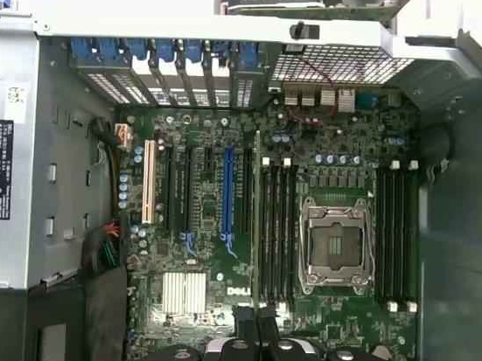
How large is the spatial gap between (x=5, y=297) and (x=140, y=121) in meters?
0.215

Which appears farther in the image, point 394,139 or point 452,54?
point 394,139

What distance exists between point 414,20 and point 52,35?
393 mm

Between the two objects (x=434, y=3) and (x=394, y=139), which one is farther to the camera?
(x=434, y=3)

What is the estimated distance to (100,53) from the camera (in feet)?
0.861

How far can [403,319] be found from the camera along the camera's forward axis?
36.8 centimetres

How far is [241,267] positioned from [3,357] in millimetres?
216

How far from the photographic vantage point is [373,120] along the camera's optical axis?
0.381 metres

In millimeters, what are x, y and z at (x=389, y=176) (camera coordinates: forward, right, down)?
(373, 161, -5)

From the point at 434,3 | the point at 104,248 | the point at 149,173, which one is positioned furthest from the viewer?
the point at 434,3

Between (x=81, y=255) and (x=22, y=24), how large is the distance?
0.181m

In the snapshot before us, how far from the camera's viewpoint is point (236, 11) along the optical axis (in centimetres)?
32.7

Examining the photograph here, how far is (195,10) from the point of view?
1.290 feet

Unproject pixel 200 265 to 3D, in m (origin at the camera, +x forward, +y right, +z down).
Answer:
(0.363, -0.043, 0.090)

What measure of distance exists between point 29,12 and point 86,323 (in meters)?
0.218

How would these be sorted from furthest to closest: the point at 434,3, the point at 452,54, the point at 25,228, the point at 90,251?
the point at 434,3 > the point at 90,251 > the point at 452,54 > the point at 25,228

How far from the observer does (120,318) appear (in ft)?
1.056

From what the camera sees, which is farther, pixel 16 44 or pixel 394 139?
pixel 394 139

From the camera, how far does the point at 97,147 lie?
0.323 m

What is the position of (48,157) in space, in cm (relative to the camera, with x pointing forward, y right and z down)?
(24.1, -13.6, -1.7)

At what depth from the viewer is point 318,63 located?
29.8 centimetres

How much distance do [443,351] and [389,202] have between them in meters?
0.152

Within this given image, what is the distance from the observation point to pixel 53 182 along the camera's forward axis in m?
0.248
